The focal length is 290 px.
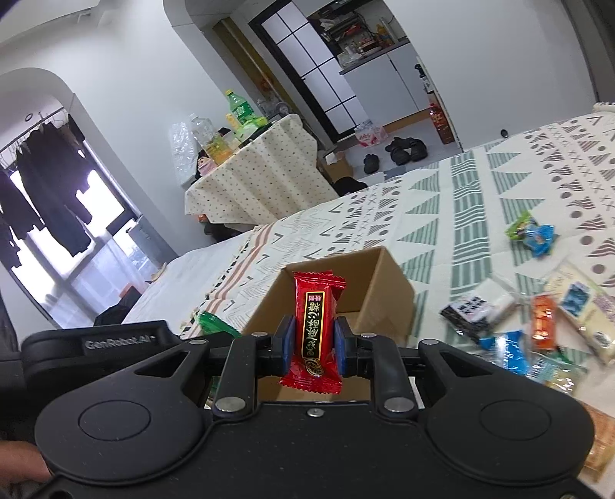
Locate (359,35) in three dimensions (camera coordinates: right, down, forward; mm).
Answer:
(446, -2224, 2289)

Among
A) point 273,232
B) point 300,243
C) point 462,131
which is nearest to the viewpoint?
point 300,243

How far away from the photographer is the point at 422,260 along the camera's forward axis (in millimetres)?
383

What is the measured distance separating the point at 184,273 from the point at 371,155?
1584mm

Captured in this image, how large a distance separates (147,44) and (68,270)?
6.734 feet

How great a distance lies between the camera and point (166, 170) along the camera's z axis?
1.664 meters

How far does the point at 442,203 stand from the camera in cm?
46.4

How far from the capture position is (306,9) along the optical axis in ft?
6.627

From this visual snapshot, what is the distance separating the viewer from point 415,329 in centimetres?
29.8

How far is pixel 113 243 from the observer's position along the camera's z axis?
237.0 centimetres

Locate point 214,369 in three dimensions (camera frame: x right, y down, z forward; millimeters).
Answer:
(-33, 38, 84)

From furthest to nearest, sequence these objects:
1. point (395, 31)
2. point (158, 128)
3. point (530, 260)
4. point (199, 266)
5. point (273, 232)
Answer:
point (395, 31), point (158, 128), point (199, 266), point (273, 232), point (530, 260)

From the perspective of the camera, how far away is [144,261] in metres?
2.537

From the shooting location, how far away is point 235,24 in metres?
2.563

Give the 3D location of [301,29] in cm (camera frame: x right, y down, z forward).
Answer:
(-16.1, -248.2, 248.2)

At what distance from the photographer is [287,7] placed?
2.301 metres

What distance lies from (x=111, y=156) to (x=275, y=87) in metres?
2.237

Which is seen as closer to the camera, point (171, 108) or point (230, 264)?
point (230, 264)

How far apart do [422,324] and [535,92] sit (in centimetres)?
147.1

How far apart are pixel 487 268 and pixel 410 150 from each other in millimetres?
1749

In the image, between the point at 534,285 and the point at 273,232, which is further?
the point at 273,232

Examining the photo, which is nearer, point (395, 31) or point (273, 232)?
point (273, 232)

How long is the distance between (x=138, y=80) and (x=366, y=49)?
6.678ft
